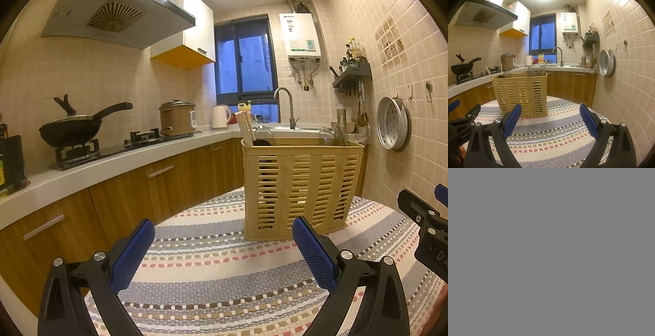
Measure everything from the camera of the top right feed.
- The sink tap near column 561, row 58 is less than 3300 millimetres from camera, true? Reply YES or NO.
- YES.
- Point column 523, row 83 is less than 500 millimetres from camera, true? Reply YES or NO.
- YES.
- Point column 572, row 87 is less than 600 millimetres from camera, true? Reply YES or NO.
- NO.
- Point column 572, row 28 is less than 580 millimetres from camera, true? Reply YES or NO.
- NO.
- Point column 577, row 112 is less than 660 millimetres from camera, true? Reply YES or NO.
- YES.
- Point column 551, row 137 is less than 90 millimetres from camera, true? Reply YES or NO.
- NO.
